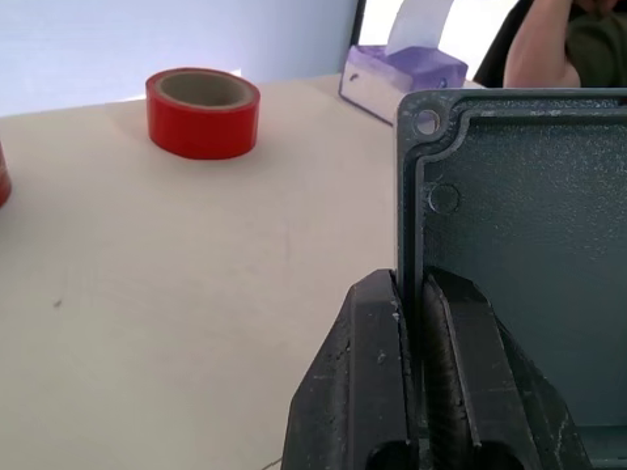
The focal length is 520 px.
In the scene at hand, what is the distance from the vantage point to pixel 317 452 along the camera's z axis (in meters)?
0.057

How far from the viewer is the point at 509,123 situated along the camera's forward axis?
0.306 feet

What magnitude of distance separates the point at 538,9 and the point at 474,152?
0.850m

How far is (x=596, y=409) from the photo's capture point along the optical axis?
0.337ft

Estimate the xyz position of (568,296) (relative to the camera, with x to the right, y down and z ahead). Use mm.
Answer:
(52, 12, 100)

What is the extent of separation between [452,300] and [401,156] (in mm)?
26

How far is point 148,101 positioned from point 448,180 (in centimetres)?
50.5

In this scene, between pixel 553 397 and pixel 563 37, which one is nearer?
pixel 553 397

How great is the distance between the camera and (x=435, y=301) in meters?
0.078

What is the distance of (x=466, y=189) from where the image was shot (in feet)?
0.320

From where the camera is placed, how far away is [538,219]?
9.8cm

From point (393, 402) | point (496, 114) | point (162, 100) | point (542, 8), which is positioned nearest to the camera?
point (393, 402)

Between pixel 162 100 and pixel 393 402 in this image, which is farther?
pixel 162 100

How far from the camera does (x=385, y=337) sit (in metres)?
0.069

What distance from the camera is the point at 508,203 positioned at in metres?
0.098

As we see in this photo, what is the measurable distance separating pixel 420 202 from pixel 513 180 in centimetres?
2.4

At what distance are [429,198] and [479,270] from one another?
1.8 centimetres

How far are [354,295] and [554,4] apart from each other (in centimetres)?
88.8

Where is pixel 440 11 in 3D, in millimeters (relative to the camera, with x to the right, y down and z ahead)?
(199, -350, 795)

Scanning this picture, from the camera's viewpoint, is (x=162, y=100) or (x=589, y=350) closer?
(x=589, y=350)

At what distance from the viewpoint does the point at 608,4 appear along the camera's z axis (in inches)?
32.38

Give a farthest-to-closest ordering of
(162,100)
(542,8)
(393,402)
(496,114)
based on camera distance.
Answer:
(542,8) → (162,100) → (496,114) → (393,402)

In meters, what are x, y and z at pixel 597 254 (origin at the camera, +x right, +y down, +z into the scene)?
(0.057, 0.004, 0.099)
